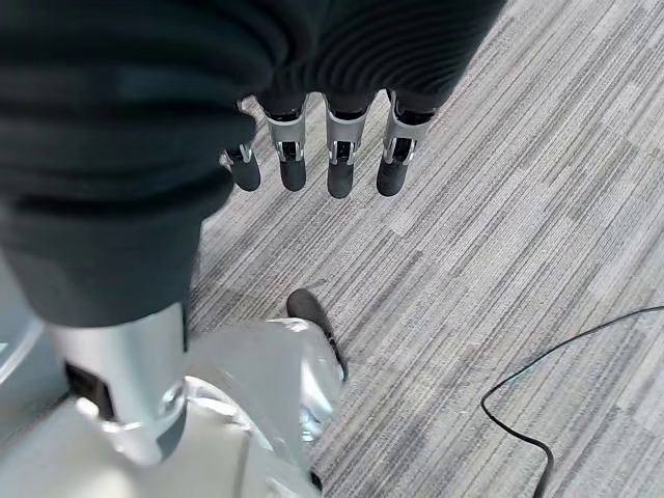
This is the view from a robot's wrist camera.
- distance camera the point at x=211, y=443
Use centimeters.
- 17.3 centimeters
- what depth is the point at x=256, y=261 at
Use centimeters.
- 61.6 centimeters
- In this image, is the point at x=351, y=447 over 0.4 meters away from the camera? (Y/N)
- Y
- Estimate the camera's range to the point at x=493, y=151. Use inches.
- 25.3 inches
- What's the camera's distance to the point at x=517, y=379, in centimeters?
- 57.6 centimeters
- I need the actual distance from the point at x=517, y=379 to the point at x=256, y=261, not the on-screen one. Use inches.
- 20.2 inches
